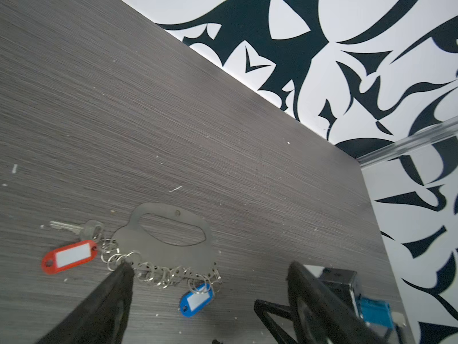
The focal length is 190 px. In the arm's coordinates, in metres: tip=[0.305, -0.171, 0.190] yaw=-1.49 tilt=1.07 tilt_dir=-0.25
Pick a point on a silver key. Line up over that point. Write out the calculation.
Silver key: at (90, 231)
Going straight down, the gripper lands at: (128, 279)
Gap right in the picture: about -0.052 m
Gap up in the picture: about 0.045 m
Picture right, in the arm's axes = (cos(yaw), sin(yaw)) = (cos(-1.49), sin(-1.49)) = (0.081, -0.997)
Picture up, in the arm's axes = (-sin(yaw), cos(yaw)) = (0.997, 0.081)
Move = gap right * picture right + gap up * picture up = -0.052 * (0.081, -0.997) + 0.045 * (0.997, 0.081) = (0.041, 0.055) m
Target = tip + move = (0.305, -0.171) + (0.041, 0.055) = (0.346, -0.116) m
Length of the move = sqrt(0.041^2 + 0.055^2) = 0.069 m
Lined up to begin with (within 0.02 m)? 0.069 >= 0.02, so no
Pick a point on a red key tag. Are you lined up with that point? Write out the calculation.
Red key tag: at (74, 254)
Going straight down, the gripper lands at: (128, 279)
Gap right in the picture: about -0.060 m
Gap up in the picture: about 0.021 m
Picture right, in the arm's axes = (cos(yaw), sin(yaw)) = (cos(-1.49), sin(-1.49)) = (0.081, -0.997)
Picture up, in the arm's axes = (-sin(yaw), cos(yaw)) = (0.997, 0.081)
Move = gap right * picture right + gap up * picture up = -0.060 * (0.081, -0.997) + 0.021 * (0.997, 0.081) = (0.016, 0.062) m
Target = tip + move = (0.305, -0.171) + (0.016, 0.062) = (0.321, -0.109) m
Length of the move = sqrt(0.016^2 + 0.062^2) = 0.064 m
Lined up (within 0.02 m)? 0.064 >= 0.02, so no
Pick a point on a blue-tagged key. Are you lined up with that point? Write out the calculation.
Blue-tagged key: at (193, 301)
Going straight down, the gripper lands at: (128, 279)
Gap right in the picture: about 0.085 m
Gap up in the picture: about -0.024 m
Picture right, in the arm's axes = (cos(yaw), sin(yaw)) = (cos(-1.49), sin(-1.49)) = (0.081, -0.997)
Picture up, in the arm's axes = (-sin(yaw), cos(yaw)) = (0.997, 0.081)
Move = gap right * picture right + gap up * picture up = 0.085 * (0.081, -0.997) + (-0.024) * (0.997, 0.081) = (-0.017, -0.087) m
Target = tip + move = (0.305, -0.171) + (-0.017, -0.087) = (0.288, -0.258) m
Length of the move = sqrt((-0.017)^2 + (-0.087)^2) = 0.089 m
Lined up (within 0.02 m)? 0.089 >= 0.02, so no
